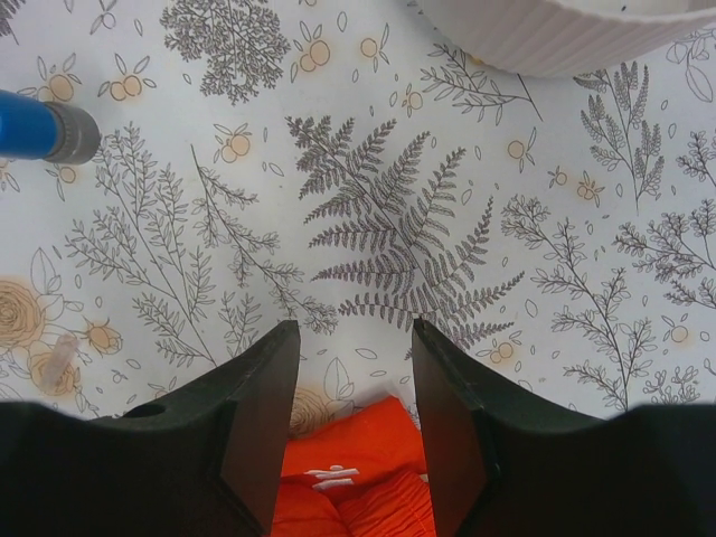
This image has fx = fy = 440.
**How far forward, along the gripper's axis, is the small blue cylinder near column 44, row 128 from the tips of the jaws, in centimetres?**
8.8 cm

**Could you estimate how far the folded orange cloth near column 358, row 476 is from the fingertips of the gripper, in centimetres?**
13.7 cm

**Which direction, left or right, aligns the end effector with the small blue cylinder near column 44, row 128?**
left

